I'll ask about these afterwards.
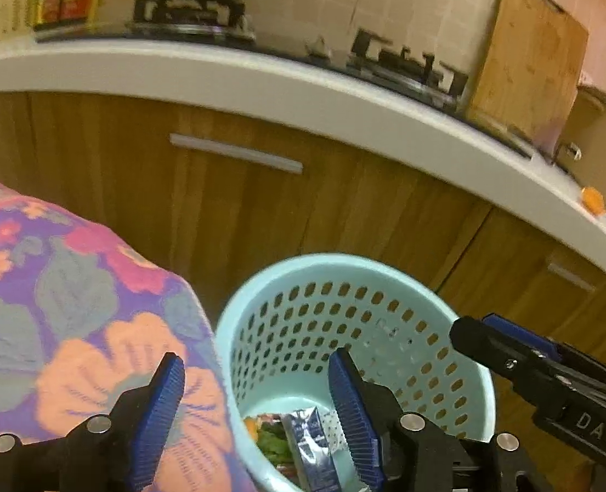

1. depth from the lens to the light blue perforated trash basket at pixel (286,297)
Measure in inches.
About 13.5 inches.
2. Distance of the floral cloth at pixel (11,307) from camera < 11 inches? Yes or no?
Yes.
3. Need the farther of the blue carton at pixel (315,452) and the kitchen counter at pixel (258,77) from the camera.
The blue carton.
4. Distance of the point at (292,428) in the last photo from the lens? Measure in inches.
About 14.2 inches.
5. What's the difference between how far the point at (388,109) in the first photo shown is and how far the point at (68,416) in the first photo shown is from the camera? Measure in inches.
About 6.8 inches.
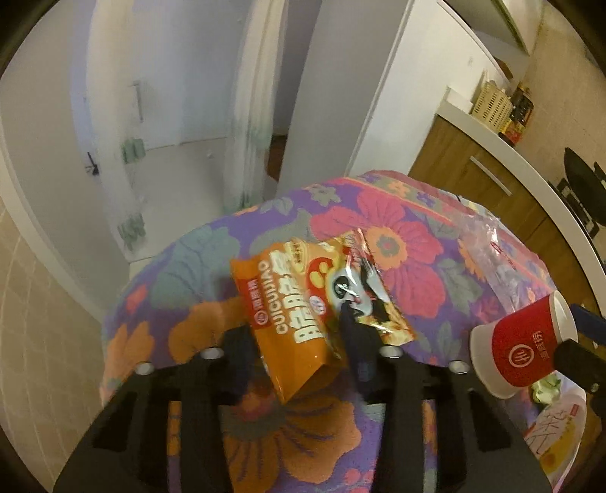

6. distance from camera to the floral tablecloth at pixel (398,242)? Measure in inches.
About 7.5 inches.
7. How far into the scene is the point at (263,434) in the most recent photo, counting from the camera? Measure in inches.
About 3.5 inches.
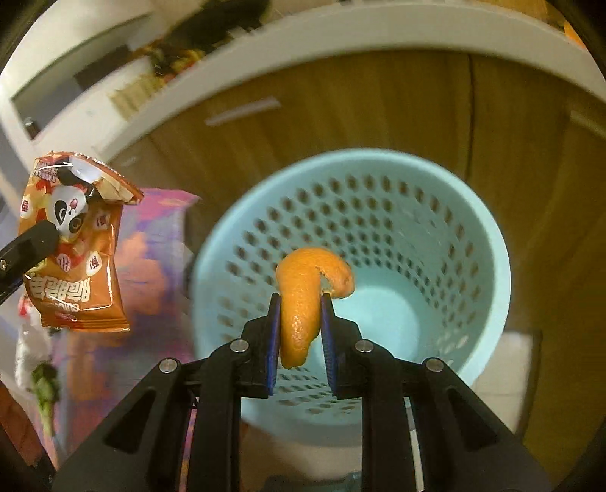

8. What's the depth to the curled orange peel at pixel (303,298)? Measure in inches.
About 4.3 inches.
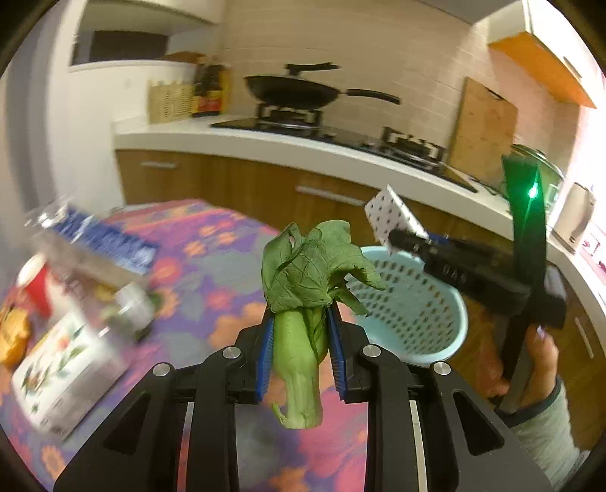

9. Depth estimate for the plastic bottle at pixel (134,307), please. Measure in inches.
About 5.9 inches.
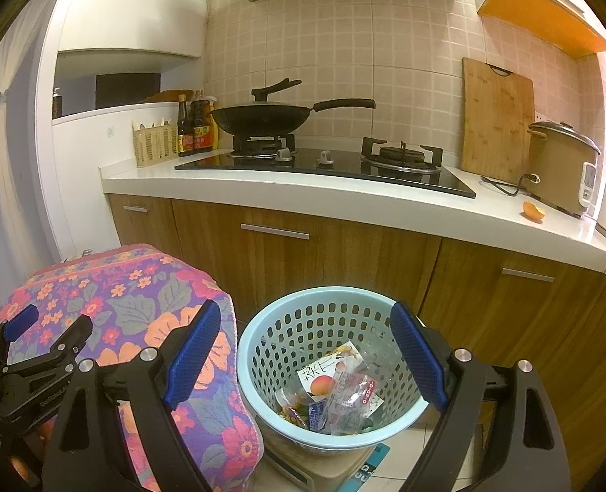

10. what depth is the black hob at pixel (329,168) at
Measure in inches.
About 18.9 inches.
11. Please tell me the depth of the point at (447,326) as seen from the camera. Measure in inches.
About 16.6 inches.
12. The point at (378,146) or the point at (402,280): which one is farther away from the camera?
The point at (378,146).
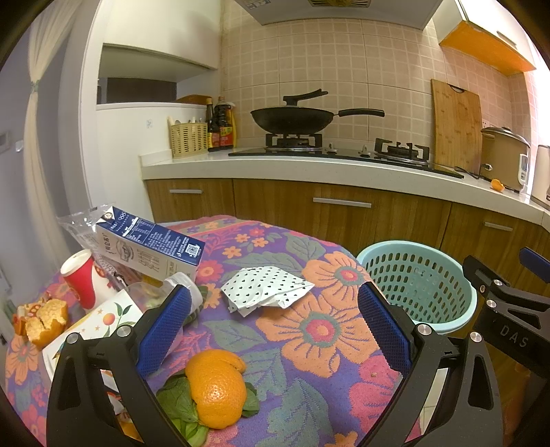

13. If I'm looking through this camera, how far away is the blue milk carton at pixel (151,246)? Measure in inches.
About 7.5 inches.
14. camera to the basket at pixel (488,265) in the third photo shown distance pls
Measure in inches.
About 5.0 inches.
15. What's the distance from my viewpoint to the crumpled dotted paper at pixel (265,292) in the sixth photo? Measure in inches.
About 7.9 inches.
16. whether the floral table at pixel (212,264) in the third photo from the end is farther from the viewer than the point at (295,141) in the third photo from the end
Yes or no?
No.
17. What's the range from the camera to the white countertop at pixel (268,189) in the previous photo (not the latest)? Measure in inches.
About 16.3 inches.
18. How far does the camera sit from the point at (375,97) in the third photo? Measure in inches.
About 8.4 inches.
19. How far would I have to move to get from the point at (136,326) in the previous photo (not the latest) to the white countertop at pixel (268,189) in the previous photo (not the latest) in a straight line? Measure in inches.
About 11.8 inches.
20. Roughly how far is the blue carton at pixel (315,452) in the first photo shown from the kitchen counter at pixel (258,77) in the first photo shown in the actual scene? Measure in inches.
About 16.0 inches.
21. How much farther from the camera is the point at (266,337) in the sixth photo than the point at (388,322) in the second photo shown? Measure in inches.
2.2 inches.
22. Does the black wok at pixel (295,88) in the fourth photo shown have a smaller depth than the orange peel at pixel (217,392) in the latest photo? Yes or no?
No.
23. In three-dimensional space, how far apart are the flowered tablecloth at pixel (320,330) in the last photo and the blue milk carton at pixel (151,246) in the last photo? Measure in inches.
About 7.4 inches.
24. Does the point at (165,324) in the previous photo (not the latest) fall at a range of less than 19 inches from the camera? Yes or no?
Yes.
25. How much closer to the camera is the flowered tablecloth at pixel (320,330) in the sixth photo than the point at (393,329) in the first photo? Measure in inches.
7.8 inches.
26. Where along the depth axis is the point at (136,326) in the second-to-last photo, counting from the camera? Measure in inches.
About 9.5 inches.
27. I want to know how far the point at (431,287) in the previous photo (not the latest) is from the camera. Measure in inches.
About 15.8 inches.
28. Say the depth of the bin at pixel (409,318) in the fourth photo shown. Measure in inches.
About 19.4 inches.
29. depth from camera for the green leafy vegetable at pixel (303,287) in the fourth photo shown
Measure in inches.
About 4.1 inches.
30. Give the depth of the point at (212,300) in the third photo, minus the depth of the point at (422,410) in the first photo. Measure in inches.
-5.5 inches.
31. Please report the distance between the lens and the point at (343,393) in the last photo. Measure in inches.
About 4.8 inches.
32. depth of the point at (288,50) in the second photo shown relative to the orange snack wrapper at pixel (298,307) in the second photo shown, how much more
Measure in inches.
About 36.6 inches.
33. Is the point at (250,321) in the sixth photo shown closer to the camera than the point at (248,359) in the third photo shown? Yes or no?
No.
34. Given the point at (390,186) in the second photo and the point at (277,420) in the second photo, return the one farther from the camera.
The point at (390,186) in the second photo.
